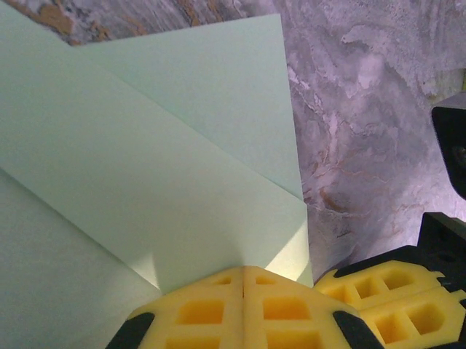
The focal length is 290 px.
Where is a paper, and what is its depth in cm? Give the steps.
Position in the image: (154, 192)
Edge pixels: (87, 233), (168, 112)
Apparent span = sqrt((168 - 87)^2 + (233 - 112)^2) = 146 px
Real span ≈ 3.3 cm
Depth = focal length * real span / apparent span = 290 * 3.3 / 146 = 6.6 cm
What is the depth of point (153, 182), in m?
0.070
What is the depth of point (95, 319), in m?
0.066
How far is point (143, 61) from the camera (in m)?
0.065
